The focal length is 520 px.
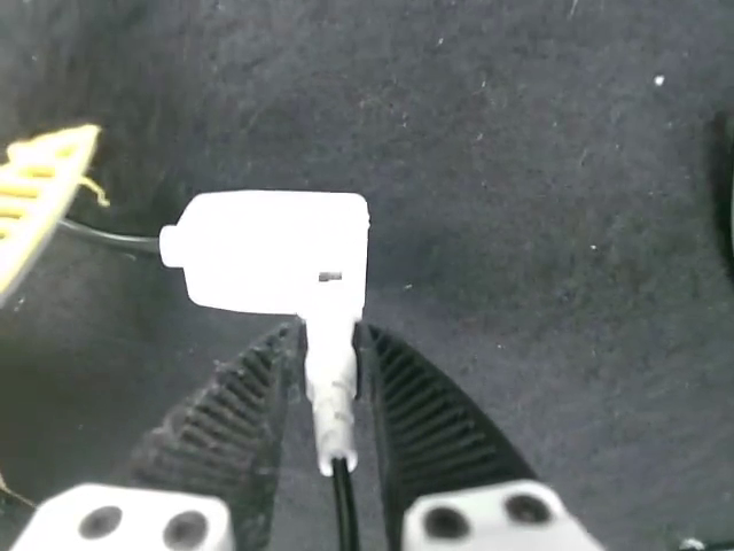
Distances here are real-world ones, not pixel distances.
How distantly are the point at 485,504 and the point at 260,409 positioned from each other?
0.143ft

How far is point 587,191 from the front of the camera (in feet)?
0.446

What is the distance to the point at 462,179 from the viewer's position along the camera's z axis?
136mm

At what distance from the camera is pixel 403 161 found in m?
0.134

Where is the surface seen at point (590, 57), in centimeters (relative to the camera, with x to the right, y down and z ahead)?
(5.2, -4.7, 11.9)

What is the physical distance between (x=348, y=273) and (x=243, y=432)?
54 millimetres

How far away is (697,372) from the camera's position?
16.5cm

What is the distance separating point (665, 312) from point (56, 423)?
21.4 cm

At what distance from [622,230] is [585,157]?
0.081ft

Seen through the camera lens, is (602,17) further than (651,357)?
No

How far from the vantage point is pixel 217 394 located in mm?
101

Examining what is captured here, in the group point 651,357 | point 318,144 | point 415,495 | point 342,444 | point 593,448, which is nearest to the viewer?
point 415,495

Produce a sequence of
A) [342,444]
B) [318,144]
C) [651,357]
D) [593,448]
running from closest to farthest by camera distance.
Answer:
1. [342,444]
2. [318,144]
3. [651,357]
4. [593,448]

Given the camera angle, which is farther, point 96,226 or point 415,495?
point 96,226

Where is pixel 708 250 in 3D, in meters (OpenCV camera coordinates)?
(0.095, -0.004, 0.143)

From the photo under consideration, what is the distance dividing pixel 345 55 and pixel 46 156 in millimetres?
67

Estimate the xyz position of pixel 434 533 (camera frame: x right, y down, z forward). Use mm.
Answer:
(10, 37, 74)

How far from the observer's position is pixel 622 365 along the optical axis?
0.166 m

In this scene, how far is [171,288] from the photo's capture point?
161 mm

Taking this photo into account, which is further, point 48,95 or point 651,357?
point 651,357

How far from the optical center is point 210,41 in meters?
0.121

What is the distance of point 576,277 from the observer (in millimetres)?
150
